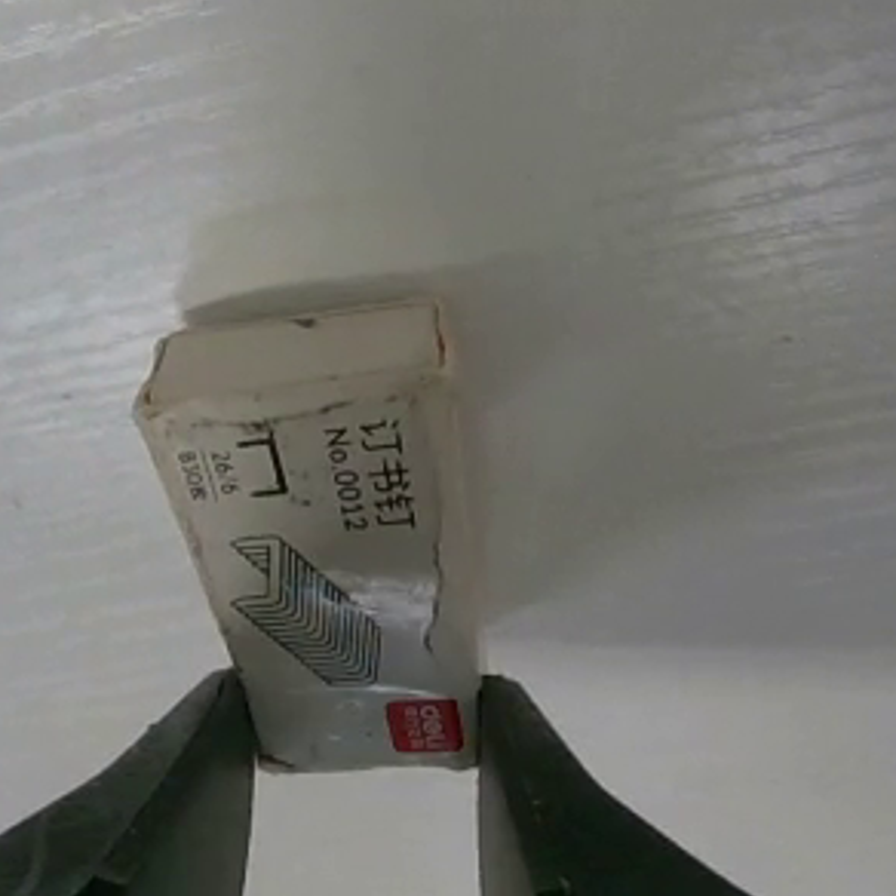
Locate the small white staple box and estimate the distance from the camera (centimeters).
323,541, 12 cm
